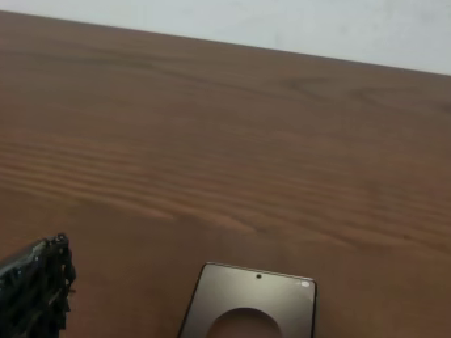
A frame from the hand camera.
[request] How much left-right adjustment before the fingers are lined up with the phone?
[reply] 16 millimeters to the left
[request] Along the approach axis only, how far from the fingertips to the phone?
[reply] roughly 111 millimeters
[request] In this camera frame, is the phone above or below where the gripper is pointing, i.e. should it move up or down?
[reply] down
